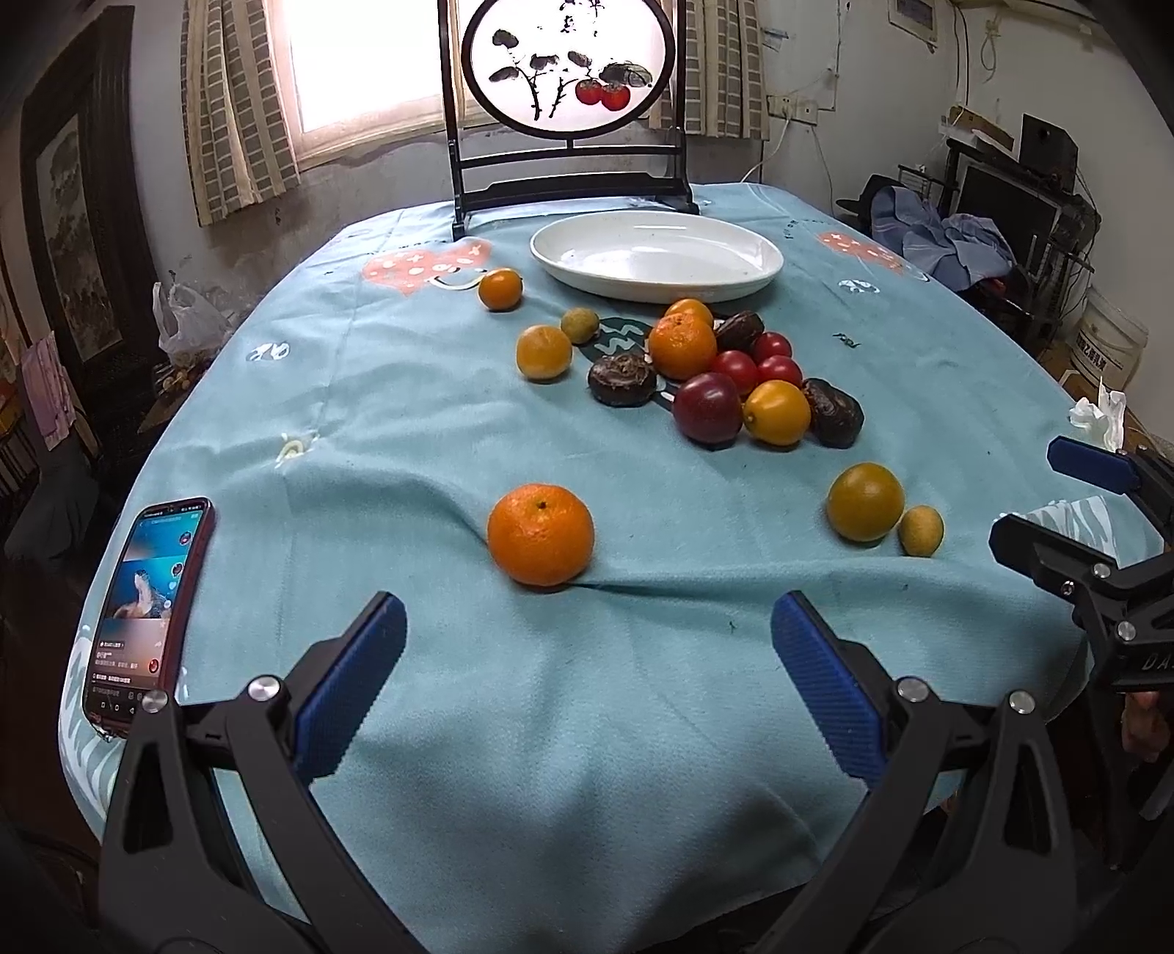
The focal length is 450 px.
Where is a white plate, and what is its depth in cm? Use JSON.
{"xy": [633, 256], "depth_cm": 44.6}
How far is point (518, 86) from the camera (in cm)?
47.5
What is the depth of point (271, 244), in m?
1.002
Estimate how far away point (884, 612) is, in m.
0.152
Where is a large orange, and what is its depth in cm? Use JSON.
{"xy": [540, 534], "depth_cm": 17.2}
